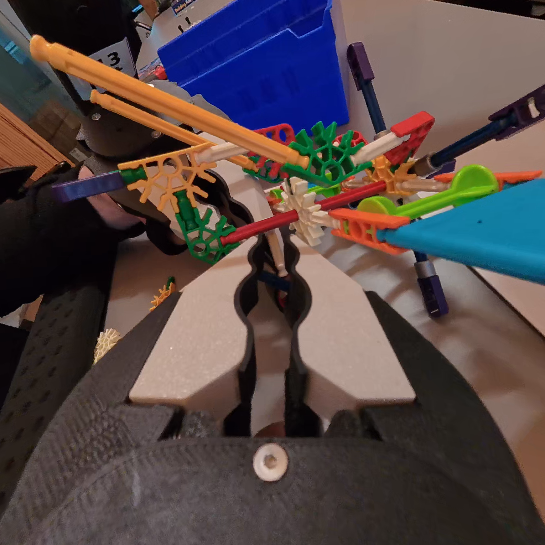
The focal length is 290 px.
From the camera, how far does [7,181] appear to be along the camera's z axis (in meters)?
0.501

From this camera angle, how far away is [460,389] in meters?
0.066

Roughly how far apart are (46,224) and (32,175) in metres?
0.398

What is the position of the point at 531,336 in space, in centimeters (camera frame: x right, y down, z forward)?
(12.8, 3.1, 14.1)

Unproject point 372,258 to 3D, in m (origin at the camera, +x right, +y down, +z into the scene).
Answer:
(0.071, -0.011, 0.203)

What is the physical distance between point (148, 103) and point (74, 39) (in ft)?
0.316

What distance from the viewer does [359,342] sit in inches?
3.05

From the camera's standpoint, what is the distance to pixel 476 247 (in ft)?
0.198

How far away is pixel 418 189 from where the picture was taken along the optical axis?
0.424 ft

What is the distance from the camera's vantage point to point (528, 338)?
141 mm

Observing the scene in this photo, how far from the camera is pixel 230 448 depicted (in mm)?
52

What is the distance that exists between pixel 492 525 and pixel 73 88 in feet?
0.796

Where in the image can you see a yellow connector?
(162, 294)

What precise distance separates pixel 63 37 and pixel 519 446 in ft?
0.924

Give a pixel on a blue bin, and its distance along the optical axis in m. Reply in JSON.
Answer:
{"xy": [265, 70], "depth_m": 0.253}

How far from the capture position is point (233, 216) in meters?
0.179
